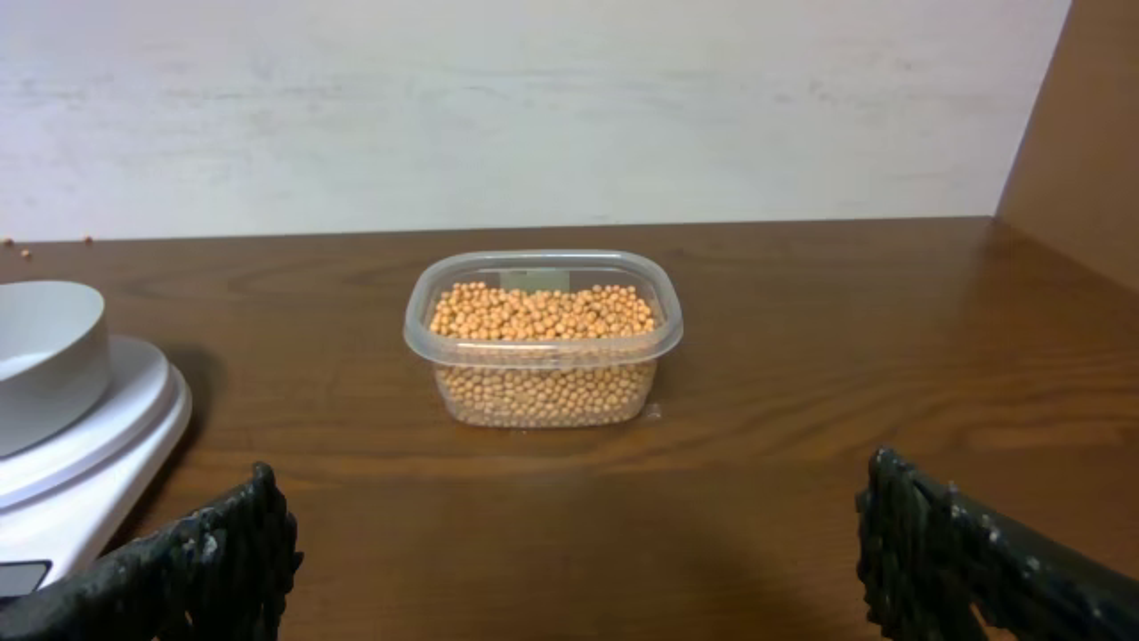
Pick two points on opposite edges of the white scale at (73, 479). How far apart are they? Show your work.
Physical span ≈ 5.5 cm
Edge pixels: (43, 440), (125, 514)
Span in the image = √((125 − 43)² + (514 − 440)²) = 110 px
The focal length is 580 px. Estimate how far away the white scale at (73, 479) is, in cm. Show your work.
Depth = focal length × physical span / span in the image = 580 × 5.5 / 110 = 29.0 cm
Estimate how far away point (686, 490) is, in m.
0.310
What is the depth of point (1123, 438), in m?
0.337
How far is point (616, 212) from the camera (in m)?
0.617
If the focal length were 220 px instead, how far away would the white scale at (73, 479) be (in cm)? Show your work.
Depth = focal length × physical span / span in the image = 220 × 5.5 / 110 = 11.0 cm
